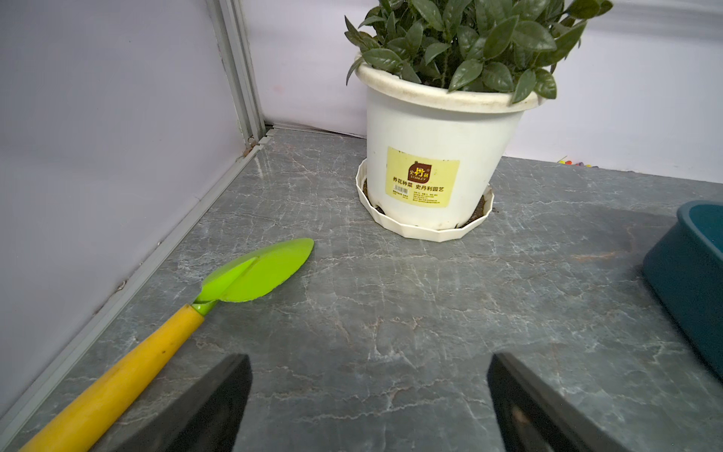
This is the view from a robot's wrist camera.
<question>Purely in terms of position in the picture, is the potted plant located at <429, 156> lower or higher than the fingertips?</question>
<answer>higher</answer>
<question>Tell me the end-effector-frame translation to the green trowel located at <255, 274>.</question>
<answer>9.0 centimeters to the left / 4.3 centimeters down / 10.8 centimeters forward</answer>
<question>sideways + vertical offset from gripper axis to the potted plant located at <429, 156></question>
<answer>5.4 centimeters to the right / 3.9 centimeters up</answer>
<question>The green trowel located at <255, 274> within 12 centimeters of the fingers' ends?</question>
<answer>no</answer>
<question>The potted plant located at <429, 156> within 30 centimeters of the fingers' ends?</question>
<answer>yes</answer>
